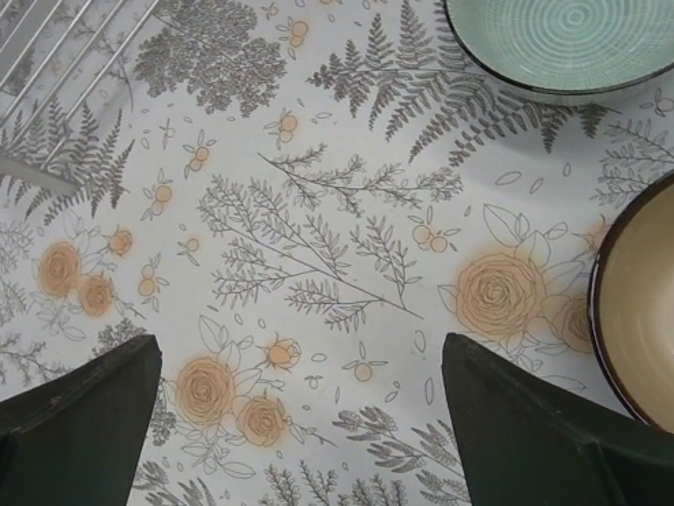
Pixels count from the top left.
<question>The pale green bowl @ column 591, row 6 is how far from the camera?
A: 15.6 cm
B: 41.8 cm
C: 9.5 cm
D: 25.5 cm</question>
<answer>D</answer>
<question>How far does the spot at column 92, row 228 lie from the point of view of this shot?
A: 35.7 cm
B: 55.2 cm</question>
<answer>A</answer>
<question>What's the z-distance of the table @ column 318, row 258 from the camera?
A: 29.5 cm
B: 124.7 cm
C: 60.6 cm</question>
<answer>A</answer>
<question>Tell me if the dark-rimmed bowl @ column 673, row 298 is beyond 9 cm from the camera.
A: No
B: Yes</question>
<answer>B</answer>
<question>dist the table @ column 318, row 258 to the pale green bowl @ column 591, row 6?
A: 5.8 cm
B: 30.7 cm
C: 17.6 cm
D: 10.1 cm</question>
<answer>C</answer>
